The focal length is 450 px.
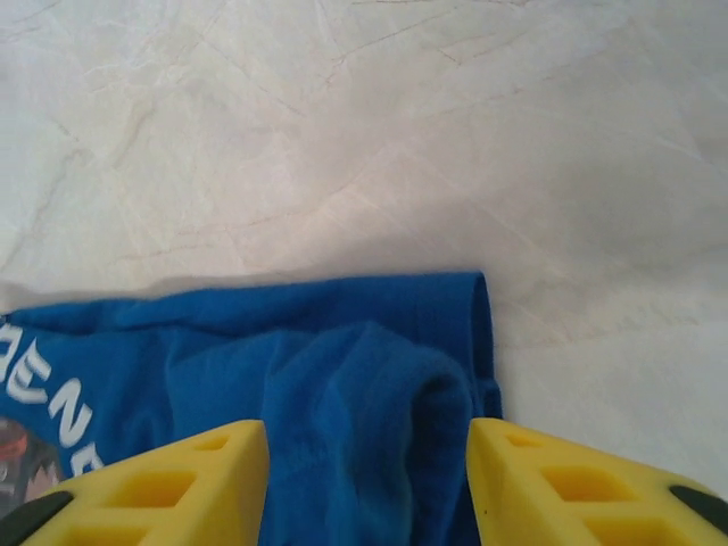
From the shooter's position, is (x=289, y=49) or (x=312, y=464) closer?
(x=312, y=464)

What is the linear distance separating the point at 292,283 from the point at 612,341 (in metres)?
0.11

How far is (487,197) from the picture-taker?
137mm

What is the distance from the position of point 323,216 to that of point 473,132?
0.06 metres

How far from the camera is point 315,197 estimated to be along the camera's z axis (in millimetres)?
164

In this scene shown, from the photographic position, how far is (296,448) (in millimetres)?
135

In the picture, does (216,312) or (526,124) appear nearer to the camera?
(526,124)

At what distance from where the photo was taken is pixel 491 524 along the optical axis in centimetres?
7.7

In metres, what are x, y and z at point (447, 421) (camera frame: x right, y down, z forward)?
(0.026, 0.043, 0.131)

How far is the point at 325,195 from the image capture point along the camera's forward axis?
162mm

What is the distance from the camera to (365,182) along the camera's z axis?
0.506 ft

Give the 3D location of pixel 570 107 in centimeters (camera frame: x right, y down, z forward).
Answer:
(5.9, -4.6, 12.3)

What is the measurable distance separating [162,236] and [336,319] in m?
0.10

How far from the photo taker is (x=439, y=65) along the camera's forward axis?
137mm

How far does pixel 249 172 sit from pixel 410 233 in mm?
71

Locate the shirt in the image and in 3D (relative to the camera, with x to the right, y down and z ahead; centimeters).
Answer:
(341, 341), at (-0.6, 2.2, 14.7)

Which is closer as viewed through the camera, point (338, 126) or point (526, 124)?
point (526, 124)

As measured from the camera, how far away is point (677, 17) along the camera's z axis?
0.11m
